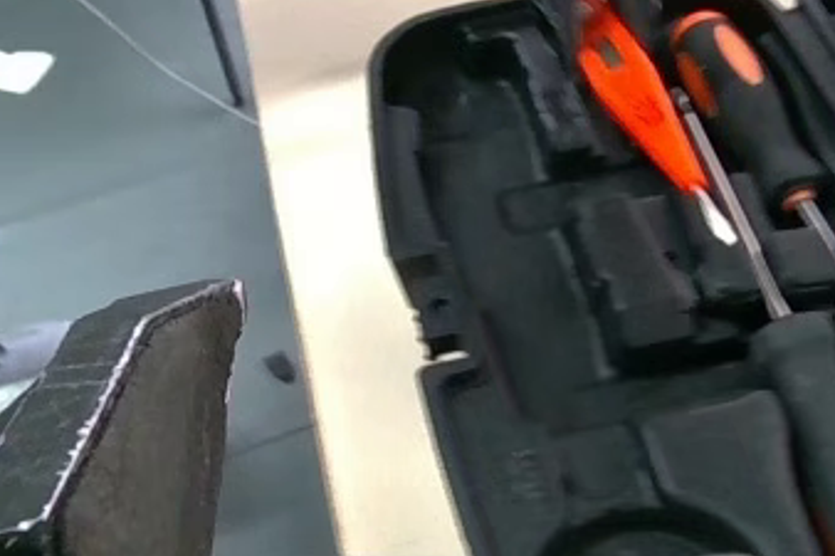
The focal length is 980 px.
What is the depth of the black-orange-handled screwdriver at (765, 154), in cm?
30.0
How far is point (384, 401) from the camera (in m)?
0.287
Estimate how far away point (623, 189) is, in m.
0.305
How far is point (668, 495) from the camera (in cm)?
23.2
